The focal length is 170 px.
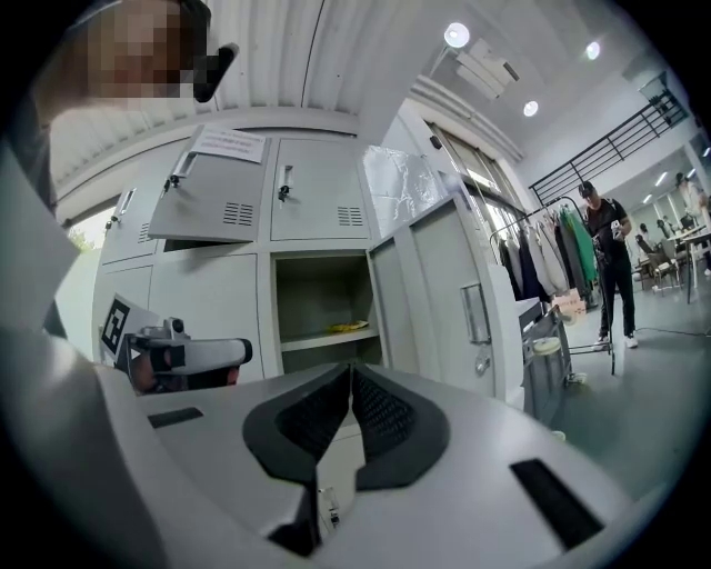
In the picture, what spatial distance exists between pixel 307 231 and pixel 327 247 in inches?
2.65

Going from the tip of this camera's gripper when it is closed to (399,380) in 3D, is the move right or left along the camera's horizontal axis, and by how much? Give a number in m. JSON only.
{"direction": "right", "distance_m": 0.032}

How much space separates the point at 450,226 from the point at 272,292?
0.40m

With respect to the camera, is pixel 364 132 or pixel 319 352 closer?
pixel 319 352

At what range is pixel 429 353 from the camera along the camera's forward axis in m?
0.32

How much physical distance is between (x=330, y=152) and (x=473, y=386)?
772 millimetres

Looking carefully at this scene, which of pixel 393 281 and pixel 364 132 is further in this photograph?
pixel 364 132

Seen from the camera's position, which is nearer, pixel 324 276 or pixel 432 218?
pixel 432 218

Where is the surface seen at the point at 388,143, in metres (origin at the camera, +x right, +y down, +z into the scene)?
(0.332, -1.352, 1.388)

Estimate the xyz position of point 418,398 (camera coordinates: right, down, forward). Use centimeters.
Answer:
(2.9, 5.4, 6.3)

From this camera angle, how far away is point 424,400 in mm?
61

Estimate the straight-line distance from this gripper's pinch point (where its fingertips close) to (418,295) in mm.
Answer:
273

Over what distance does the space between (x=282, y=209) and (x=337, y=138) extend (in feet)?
4.35

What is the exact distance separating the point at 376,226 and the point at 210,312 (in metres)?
0.49

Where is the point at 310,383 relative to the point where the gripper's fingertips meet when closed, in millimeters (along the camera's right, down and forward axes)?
(-16, 2, -29)

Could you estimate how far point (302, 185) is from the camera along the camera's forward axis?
0.45m

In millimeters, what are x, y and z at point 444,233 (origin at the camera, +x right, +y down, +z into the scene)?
(171, -86, 290)

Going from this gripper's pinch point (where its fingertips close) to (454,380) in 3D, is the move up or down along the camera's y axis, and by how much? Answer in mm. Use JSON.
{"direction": "down", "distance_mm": 148}

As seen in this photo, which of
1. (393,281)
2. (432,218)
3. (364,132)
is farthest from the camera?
(364,132)

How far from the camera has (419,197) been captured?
26.32 inches

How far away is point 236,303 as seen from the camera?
0.33 m

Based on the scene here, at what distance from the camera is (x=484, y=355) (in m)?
0.23

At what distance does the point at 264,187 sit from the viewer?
0.41 m

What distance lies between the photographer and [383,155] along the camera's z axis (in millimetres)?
682

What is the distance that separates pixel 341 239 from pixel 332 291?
389 mm

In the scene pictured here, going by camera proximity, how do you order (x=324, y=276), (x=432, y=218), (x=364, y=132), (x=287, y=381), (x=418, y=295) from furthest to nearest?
(x=364, y=132) > (x=324, y=276) > (x=418, y=295) > (x=432, y=218) > (x=287, y=381)

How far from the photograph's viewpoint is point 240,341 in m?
0.14
